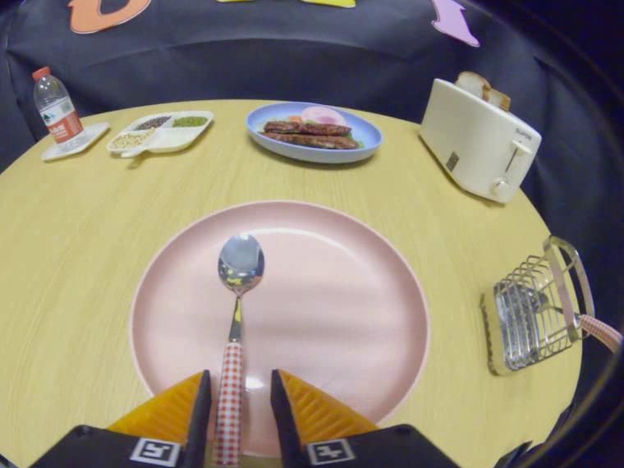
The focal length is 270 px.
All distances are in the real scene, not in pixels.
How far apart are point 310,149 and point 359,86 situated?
1.464ft

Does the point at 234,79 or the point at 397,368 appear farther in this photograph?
the point at 234,79

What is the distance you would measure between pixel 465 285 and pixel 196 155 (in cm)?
36.8

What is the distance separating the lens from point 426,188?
1.142ft

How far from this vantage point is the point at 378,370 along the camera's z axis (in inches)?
5.88

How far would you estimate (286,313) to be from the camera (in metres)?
0.174

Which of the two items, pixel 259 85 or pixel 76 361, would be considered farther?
pixel 259 85

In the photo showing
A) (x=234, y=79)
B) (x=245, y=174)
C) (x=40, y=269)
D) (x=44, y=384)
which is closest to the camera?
(x=44, y=384)

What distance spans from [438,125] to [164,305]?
0.485 m

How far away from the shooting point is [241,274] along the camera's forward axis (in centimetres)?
18.1

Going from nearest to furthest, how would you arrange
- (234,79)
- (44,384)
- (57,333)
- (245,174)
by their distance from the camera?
(44,384) → (57,333) → (245,174) → (234,79)

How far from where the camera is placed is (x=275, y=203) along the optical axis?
0.220 m

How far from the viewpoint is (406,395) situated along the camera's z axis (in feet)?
0.410

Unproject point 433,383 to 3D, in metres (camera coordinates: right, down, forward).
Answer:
(0.100, 0.118, 0.150)

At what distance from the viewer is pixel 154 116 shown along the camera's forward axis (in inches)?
15.31

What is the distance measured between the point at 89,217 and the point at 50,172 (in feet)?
0.745

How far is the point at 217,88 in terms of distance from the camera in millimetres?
551

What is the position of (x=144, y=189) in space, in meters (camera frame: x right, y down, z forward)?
(-0.188, -0.065, 0.259)

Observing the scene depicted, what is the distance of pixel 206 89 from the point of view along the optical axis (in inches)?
21.51

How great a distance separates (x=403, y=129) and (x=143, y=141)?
0.497m

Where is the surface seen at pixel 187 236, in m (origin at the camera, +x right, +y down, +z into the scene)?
(-0.093, 0.001, 0.183)

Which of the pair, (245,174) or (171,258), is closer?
(171,258)

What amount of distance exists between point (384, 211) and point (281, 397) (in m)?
0.239
